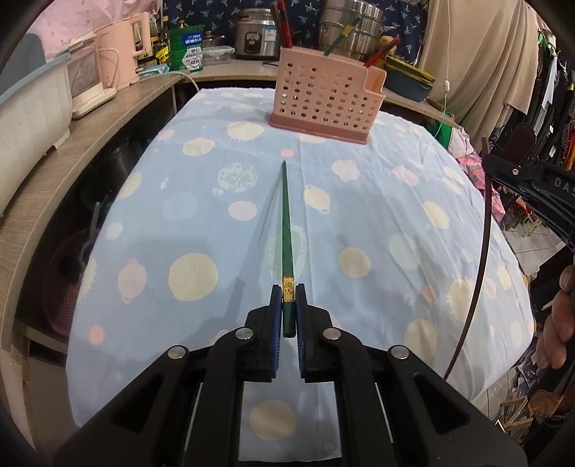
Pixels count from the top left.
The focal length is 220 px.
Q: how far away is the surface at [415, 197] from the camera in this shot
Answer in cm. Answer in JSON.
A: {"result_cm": 29.3}
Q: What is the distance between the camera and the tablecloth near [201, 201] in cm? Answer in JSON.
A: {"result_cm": 23.3}
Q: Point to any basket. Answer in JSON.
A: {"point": [325, 99]}
